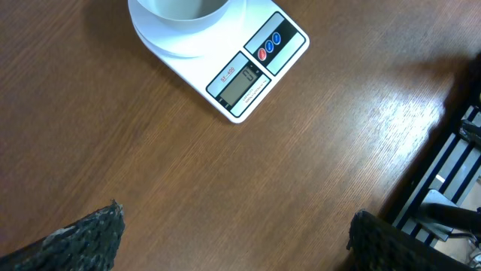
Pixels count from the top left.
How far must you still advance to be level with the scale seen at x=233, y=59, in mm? 248 mm
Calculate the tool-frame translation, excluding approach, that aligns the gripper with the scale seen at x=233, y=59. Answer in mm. 10 mm to the left, then 24 mm up
